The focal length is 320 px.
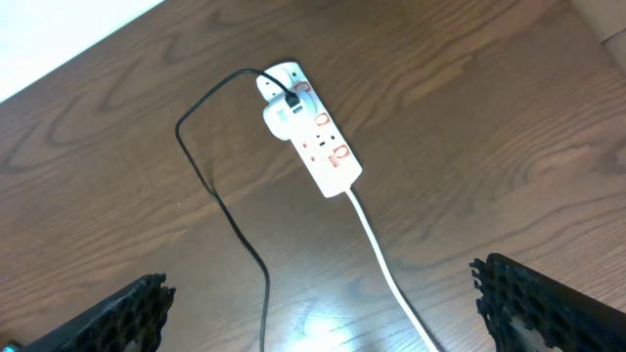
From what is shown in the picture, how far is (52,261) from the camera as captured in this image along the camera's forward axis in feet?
1.653

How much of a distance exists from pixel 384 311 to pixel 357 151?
0.757ft

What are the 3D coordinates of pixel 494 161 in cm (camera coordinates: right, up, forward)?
(25.8, 1.8, 44.2)

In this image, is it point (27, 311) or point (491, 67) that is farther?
point (27, 311)

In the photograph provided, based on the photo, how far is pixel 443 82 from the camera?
0.457 metres

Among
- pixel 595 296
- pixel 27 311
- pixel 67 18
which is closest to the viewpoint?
pixel 595 296

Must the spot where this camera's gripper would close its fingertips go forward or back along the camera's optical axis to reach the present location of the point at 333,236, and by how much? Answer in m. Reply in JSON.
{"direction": "forward", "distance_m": 0.364}

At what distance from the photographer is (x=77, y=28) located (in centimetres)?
48.7

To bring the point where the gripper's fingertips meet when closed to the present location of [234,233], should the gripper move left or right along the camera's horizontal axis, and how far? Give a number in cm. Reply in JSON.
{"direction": "left", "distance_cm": 11.3}

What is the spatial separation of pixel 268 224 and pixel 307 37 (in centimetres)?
28.9

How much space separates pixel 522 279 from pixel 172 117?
0.515 m

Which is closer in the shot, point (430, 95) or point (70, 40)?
point (430, 95)

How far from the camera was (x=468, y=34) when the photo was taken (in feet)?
1.500

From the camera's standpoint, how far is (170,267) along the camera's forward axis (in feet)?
1.583

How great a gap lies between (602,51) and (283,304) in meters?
0.572

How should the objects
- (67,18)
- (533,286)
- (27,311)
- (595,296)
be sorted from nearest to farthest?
1. (533,286)
2. (595,296)
3. (67,18)
4. (27,311)

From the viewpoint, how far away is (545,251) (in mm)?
427

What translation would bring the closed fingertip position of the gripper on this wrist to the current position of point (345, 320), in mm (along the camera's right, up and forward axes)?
(51, -173, 355)

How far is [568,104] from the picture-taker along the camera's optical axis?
43.7 centimetres

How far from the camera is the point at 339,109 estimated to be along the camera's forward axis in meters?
0.471

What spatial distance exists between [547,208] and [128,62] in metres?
0.667

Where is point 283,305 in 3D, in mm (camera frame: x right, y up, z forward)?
(-39, -191, 461)

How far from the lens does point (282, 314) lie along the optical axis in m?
0.460

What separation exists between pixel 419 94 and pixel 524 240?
0.816 ft

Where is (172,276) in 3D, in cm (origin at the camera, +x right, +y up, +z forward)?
(-20.9, -15.5, 48.1)

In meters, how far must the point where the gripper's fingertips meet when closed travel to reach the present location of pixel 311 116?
0.352
